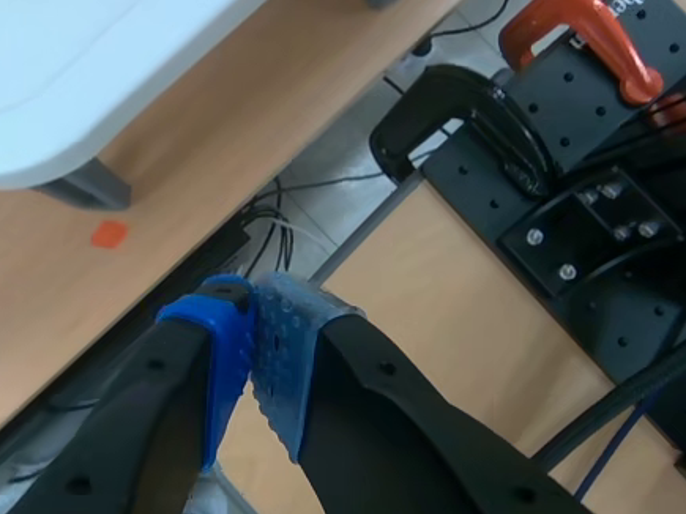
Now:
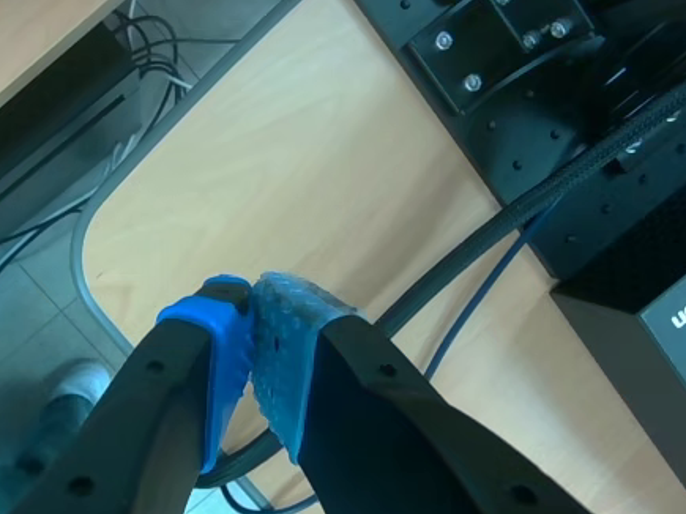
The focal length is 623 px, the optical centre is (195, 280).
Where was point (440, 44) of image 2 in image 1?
[532, 240]
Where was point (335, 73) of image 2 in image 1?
[433, 265]
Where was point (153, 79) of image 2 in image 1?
[258, 224]
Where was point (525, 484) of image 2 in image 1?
on the gripper
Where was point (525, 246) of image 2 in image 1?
[642, 419]
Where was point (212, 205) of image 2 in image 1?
hidden
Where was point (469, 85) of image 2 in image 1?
[564, 274]
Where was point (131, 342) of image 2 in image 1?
[258, 512]
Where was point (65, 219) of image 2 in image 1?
hidden
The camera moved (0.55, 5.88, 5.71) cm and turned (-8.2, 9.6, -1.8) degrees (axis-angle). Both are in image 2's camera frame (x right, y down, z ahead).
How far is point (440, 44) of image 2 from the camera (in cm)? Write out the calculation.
Same point in image 1: (532, 240)
Lens distortion: small
With the camera's turn undone = (532, 240) rotated by (8.2, -9.6, 1.8) degrees = (414, 164)
Shift in y = 164 − 44 = 120 px
Pixels from centre = 164 − 280 = -116 px
Depth = (focal length × move down − pixels from centre × move ahead) ÷ shift = (623 × 5.88 − (-116) × 5.71) ÷ 120 = (3663.24 − (-662.36)) ÷ 120 = 4325.6 ÷ 120 = 36.0 cm
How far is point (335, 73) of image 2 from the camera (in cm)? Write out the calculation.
Same point in image 1: (433, 265)
Lens distortion: small
With the camera's turn undone = (433, 265) rotated by (8.2, -9.6, 1.8) degrees = (323, 183)
Shift in y = 183 − 73 = 110 px
Pixels from centre = 183 − 280 = -97 px
Depth = (focal length × move down − pixels from centre × move ahead) ÷ shift = (623 × 5.88 − (-97) × 5.71) ÷ 110 = (3663.24 − (-553.87)) ÷ 110 = 4217.11 ÷ 110 = 38.3 cm
